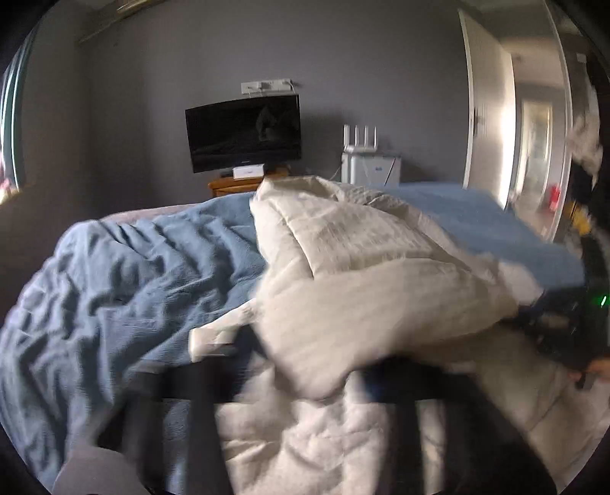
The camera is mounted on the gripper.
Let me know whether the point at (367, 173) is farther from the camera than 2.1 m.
No.
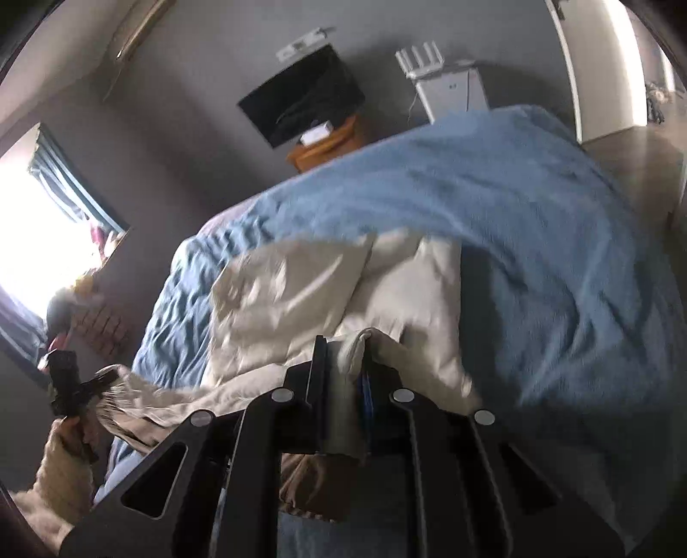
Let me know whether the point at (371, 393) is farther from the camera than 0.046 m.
Yes.
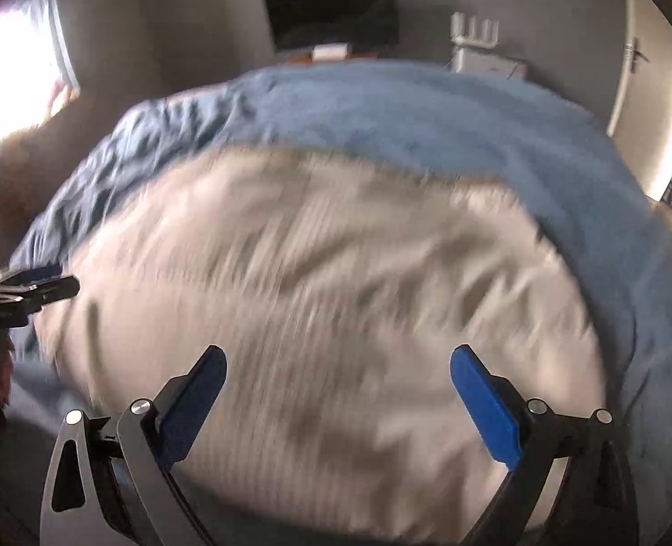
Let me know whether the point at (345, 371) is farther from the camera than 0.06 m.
Yes.
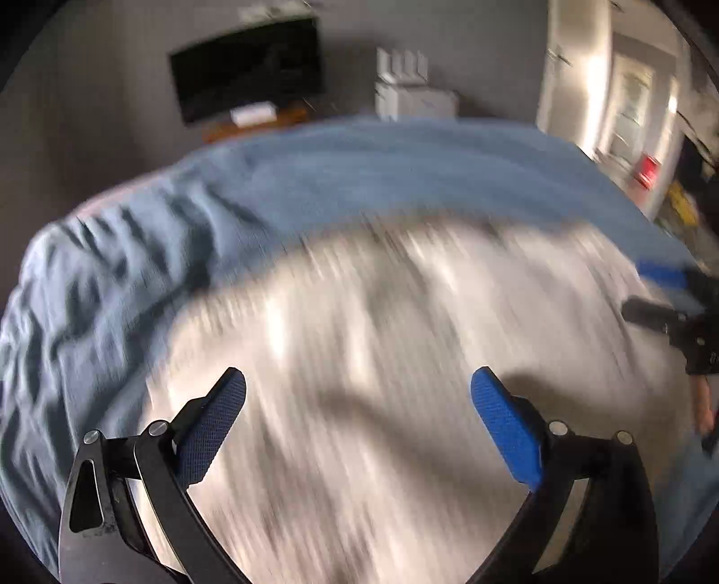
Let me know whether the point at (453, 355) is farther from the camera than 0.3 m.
No.
